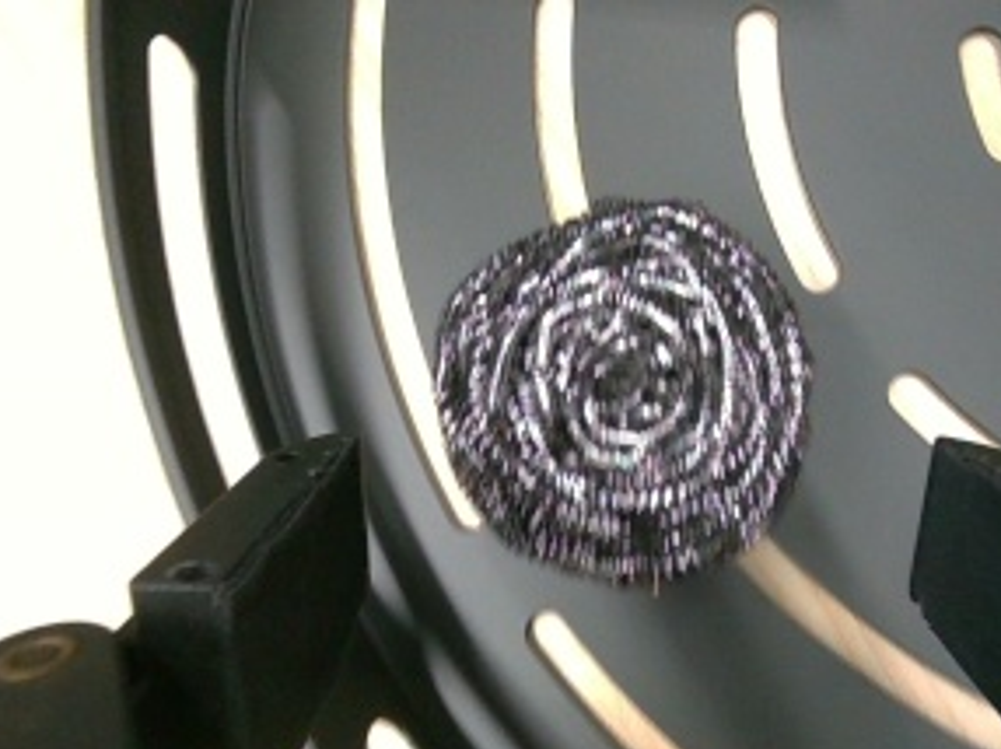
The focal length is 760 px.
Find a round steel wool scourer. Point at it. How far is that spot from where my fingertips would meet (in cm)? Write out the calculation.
Where the fingertips would meet: pixel (626, 463), depth: about 11.2 cm
Round steel wool scourer: pixel (624, 362), depth: about 10.7 cm
Ahead = object depth - fingertip depth = 10.7 - 11.2 = -0.5 cm
Right of the fingertips: about -0.1 cm
Down from the fingertips: about -1.5 cm
Distance = sqrt(ahead^2 + right^2 + down^2) = sqrt((-0.5)^2 + (-0.1)^2 + (-1.5)^2) = 1.6 cm
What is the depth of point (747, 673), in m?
0.141
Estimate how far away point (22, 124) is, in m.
0.176
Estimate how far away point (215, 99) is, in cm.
15.6
